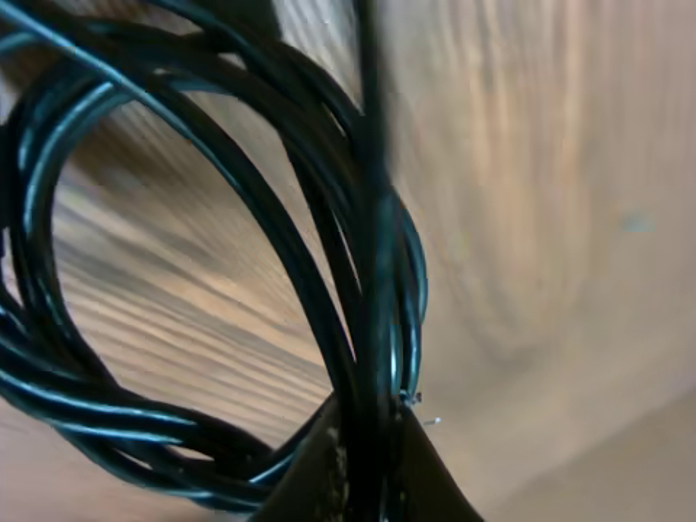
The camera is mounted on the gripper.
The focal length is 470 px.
Query: Compute the norm of the vector from the spot at pixel 92,300 to the spot at pixel 482,205. Measure in cm. Leave out the unit.
Result: 16.8
Query: Which has more distance from the camera: the spot at pixel 605,395 or the spot at pixel 92,300?
Result: spot at pixel 605,395
Query: Work out whether the spot at pixel 290,400 or the spot at pixel 444,151 is the more distant one.
Result: spot at pixel 290,400
Query: How far off is the spot at pixel 290,400 from the spot at pixel 444,151, in cm? Leave out the unit.
Result: 17.3
